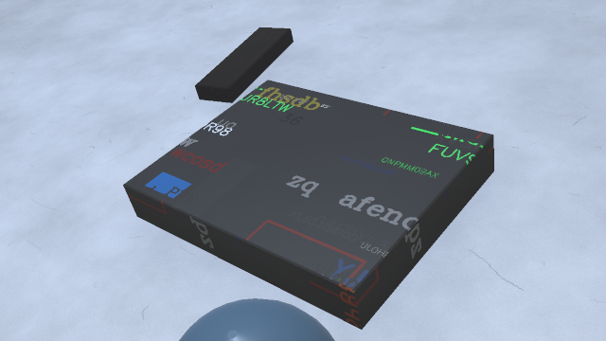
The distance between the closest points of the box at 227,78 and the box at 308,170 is 1.5 inches.
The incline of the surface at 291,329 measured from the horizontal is 37 deg.
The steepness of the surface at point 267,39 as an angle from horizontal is 0 deg.
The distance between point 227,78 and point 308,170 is 6.3 inches.
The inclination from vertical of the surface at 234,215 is 90 deg.
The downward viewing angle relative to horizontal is 36 deg.
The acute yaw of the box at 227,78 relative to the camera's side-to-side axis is 63 deg.
